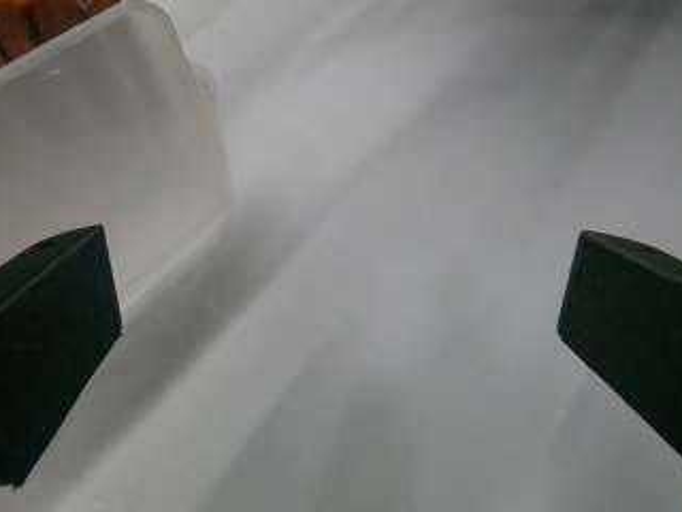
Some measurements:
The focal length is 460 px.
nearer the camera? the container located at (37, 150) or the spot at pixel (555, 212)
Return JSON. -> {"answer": "container located at (37, 150)"}
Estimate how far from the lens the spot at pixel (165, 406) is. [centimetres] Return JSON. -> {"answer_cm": 14.4}
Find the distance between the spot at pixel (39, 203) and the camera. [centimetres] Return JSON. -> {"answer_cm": 11.4}
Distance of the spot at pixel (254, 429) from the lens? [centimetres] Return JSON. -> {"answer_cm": 13.8}
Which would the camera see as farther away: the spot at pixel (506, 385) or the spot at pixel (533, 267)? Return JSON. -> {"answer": "spot at pixel (533, 267)"}
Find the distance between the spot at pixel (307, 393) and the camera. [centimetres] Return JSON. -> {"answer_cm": 14.4}
